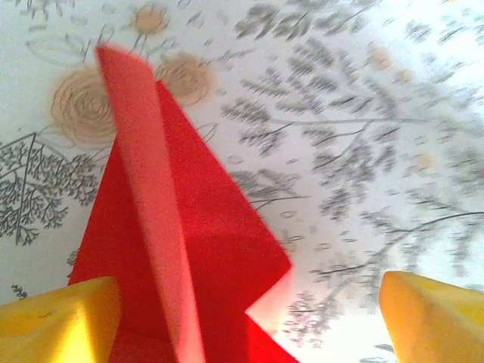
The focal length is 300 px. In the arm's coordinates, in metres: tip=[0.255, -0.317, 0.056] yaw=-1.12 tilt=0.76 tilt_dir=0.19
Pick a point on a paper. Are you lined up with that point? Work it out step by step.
Paper: pixel (219, 249)
Where the gripper would land, going straight down: (229, 283)
Offset right in the image ≈ -0.005 m
Offset up in the image ≈ 0.015 m
Image right, in the arm's axes = (cos(yaw), sin(yaw)) = (cos(-1.12), sin(-1.12)) = (0.436, -0.900)
Image up, in the arm's axes = (-sin(yaw), cos(yaw)) = (0.900, 0.436)
Move = offset right * image right + offset up * image up = -0.005 * (0.436, -0.900) + 0.015 * (0.900, 0.436) = (0.011, 0.011) m
New position = tip + move = (0.255, -0.317) + (0.011, 0.011) = (0.266, -0.306) m
Distance to move = sqrt(0.011^2 + 0.011^2) = 0.016 m
Lined up (within 0.02 m)? 0.016 < 0.02, so yes
